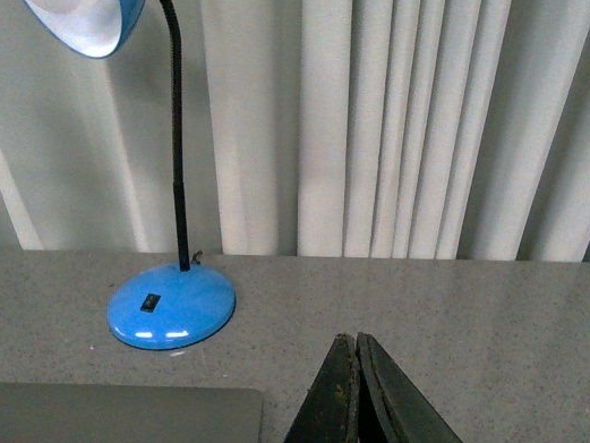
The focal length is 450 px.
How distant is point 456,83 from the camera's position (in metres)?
0.478

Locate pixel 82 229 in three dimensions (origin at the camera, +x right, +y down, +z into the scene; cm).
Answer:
(-30.3, 1.2, 64.5)

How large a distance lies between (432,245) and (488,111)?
179 mm

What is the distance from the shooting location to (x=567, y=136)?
0.545m

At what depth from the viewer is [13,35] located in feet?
1.662

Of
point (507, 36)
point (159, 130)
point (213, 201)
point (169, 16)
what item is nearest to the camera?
point (169, 16)

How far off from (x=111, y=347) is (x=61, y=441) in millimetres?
116

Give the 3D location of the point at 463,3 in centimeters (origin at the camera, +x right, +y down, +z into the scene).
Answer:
(16.1, -20.8, 43.7)

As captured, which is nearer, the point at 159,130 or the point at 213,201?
the point at 159,130

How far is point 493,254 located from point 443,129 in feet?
0.678

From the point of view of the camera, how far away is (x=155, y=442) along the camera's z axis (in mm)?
352

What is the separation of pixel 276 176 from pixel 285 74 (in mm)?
124

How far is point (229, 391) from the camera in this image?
397 mm

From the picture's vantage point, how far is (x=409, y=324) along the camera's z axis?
486 mm

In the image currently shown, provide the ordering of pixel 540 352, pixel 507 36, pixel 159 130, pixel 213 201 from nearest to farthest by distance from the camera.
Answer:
1. pixel 540 352
2. pixel 507 36
3. pixel 159 130
4. pixel 213 201

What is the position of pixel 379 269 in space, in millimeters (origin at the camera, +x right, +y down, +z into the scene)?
(111, 63, 585)

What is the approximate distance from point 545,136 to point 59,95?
1.881 ft

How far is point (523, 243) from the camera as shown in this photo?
62.7cm

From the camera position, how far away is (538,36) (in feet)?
1.563

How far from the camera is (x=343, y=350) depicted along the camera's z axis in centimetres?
8.9

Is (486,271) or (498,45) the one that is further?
(486,271)

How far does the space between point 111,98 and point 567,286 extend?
0.588 metres

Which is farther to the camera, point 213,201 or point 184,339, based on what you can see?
point 213,201
